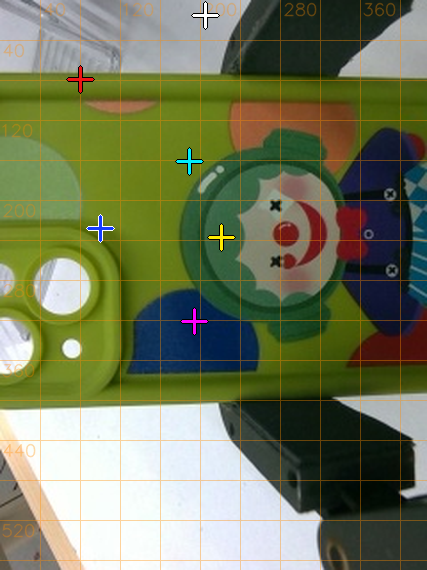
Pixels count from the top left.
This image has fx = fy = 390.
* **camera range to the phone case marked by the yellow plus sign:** 3.2 inches.
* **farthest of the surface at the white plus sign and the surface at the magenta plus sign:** The surface at the white plus sign.
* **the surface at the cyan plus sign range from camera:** 3.2 inches.
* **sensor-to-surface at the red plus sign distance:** 3.1 inches.
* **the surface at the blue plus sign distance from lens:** 3.1 inches.
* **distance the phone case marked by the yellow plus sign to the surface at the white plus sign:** 7.0 inches.
